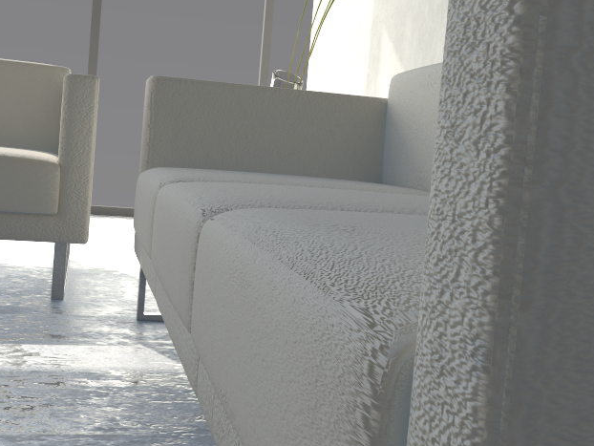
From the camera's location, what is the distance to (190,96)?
6.61ft

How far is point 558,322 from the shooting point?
0.28 metres

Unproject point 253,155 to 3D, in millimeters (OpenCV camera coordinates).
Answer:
(-106, -166, 2065)

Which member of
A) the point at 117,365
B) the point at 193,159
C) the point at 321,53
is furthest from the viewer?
the point at 321,53

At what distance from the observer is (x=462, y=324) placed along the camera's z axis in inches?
11.7

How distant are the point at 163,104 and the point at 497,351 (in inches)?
70.5

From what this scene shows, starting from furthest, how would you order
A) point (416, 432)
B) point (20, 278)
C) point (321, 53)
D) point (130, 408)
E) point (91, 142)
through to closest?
point (321, 53) → point (20, 278) → point (91, 142) → point (130, 408) → point (416, 432)

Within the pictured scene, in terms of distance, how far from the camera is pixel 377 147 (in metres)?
2.14

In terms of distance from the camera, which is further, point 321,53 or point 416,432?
point 321,53

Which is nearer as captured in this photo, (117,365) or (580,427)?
(580,427)

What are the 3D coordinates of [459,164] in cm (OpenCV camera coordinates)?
(6, -2, 31)

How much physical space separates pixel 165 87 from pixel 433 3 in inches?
36.1

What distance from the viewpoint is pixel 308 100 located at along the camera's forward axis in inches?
82.1

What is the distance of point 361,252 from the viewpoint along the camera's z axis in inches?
19.9

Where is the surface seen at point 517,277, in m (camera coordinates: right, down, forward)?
(0.07, 0.02, 0.28)

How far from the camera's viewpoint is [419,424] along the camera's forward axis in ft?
1.08

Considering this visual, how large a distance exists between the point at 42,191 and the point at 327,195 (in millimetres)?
1233

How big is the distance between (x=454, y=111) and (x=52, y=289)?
2034 millimetres

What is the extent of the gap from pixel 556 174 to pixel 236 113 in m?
1.80

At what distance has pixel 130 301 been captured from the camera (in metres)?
2.28

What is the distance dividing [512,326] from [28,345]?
159 centimetres

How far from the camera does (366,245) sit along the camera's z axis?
1.74 feet

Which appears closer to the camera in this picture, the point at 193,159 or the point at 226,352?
the point at 226,352
